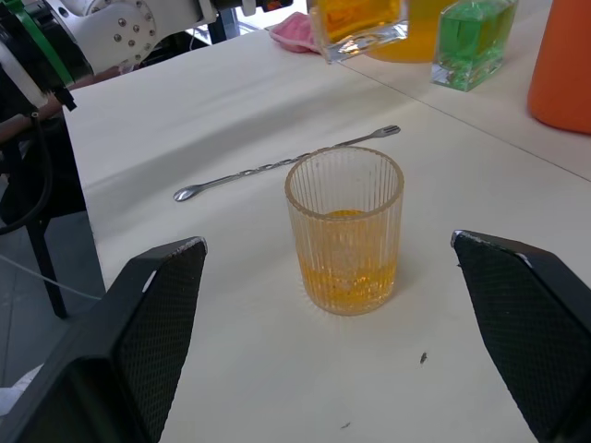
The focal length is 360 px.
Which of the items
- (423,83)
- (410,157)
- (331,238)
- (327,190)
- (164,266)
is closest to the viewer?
(164,266)

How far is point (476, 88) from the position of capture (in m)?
0.45

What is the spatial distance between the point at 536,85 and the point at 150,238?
0.40 metres

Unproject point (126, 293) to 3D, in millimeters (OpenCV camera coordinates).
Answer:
(-31, 14, 66)

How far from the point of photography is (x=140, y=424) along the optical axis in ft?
0.21

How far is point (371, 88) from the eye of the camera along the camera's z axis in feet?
1.59

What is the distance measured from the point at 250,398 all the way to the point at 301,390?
0.03m

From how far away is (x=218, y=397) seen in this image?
0.709 ft

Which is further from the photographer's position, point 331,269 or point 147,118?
point 147,118

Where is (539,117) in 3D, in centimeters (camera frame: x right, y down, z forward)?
(24.9, -10.2, 36.9)

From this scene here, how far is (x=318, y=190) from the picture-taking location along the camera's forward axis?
0.789 ft

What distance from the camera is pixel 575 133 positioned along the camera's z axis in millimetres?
358

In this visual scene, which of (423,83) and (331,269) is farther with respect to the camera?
(423,83)

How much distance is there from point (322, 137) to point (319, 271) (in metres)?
0.22

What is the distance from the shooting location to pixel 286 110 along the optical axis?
464mm

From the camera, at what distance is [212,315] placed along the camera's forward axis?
259 millimetres

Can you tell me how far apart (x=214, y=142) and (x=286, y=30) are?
330mm

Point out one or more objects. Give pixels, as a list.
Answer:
- glass (347, 231)
